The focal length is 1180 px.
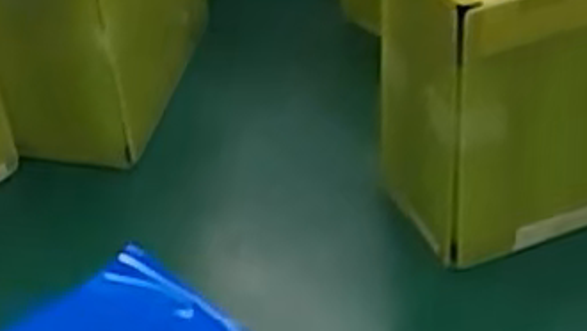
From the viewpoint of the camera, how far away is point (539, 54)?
48.2 cm

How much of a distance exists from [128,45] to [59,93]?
0.160ft

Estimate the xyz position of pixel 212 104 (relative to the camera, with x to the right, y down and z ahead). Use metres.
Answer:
(-0.046, -0.035, 0.668)

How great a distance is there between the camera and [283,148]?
640 mm

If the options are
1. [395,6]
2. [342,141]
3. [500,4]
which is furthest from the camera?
[342,141]

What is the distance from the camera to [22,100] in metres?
0.574

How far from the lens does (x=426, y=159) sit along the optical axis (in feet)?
1.715

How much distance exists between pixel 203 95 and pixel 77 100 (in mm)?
109

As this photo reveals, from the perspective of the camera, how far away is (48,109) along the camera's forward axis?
580mm

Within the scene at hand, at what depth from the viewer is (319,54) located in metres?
0.674

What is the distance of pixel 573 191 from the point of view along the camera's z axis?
0.545 meters

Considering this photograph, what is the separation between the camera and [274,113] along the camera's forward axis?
2.152 feet

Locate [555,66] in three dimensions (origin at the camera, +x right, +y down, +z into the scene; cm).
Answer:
(10.7, -4.1, 49.0)

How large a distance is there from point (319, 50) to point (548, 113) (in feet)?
0.651

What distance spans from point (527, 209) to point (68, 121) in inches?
8.93

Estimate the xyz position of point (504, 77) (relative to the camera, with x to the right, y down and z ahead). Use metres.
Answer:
(0.085, -0.036, 0.483)

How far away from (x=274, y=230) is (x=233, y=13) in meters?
0.191

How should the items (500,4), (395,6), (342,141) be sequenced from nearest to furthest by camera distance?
(500,4)
(395,6)
(342,141)

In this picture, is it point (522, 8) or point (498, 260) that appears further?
point (498, 260)

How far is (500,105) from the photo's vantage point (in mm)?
493

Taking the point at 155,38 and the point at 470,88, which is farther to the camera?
the point at 155,38

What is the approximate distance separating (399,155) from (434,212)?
0.099 ft

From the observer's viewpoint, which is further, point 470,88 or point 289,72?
point 289,72
